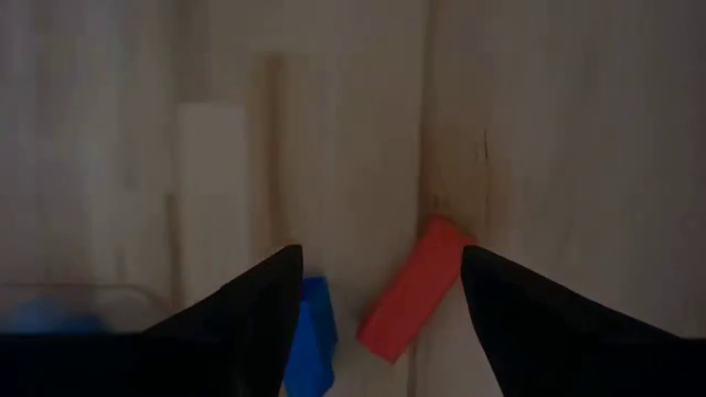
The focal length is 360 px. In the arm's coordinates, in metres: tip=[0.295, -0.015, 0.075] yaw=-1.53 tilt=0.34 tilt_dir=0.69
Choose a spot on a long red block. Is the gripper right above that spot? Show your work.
Long red block: at (427, 276)
Going straight down, the gripper lands at: (406, 226)
Error right in the image ~ 0.011 m
Error up in the image ~ -0.021 m
Image right, in the arm's axes = (cos(yaw), sin(yaw)) = (cos(-1.53), sin(-1.53)) = (0.041, -0.999)
Image up, in the arm's axes = (-sin(yaw), cos(yaw)) = (0.999, 0.041)
Move = error right * image right + error up * image up = 0.011 * (0.041, -0.999) + (-0.021) * (0.999, 0.041) = (-0.021, -0.012) m
New position = tip + move = (0.295, -0.015) + (-0.021, -0.012) = (0.274, -0.027) m
Distance to move = sqrt((-0.021)**2 + (-0.012)**2) = 0.024 m
Lined up (within 0.02 m)? 0.024 >= 0.02, so no
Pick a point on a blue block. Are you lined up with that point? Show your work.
Blue block: at (310, 367)
Going straight down, the gripper lands at: (406, 226)
Error right in the image ~ -0.044 m
Error up in the image ~ -0.066 m
Image right, in the arm's axes = (cos(yaw), sin(yaw)) = (cos(-1.53), sin(-1.53)) = (0.041, -0.999)
Image up, in the arm's axes = (-sin(yaw), cos(yaw)) = (0.999, 0.041)
Move = error right * image right + error up * image up = -0.044 * (0.041, -0.999) + (-0.066) * (0.999, 0.041) = (-0.068, 0.041) m
New position = tip + move = (0.295, -0.015) + (-0.068, 0.041) = (0.227, 0.026) m
Distance to move = sqrt((-0.068)**2 + 0.041**2) = 0.079 m
Lined up (within 0.02 m)? 0.079 >= 0.02, so no
